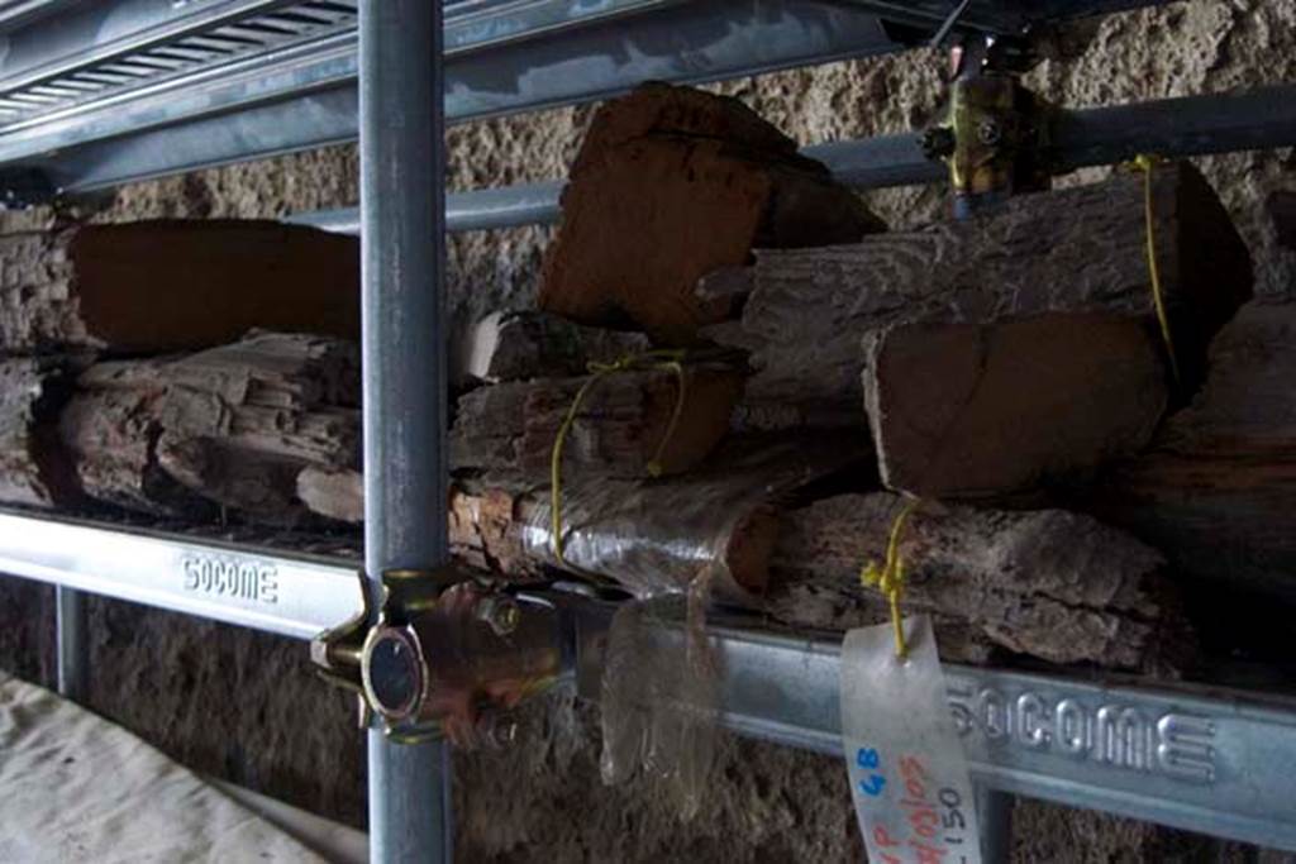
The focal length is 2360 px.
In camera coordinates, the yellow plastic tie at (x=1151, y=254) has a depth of 5 feet.
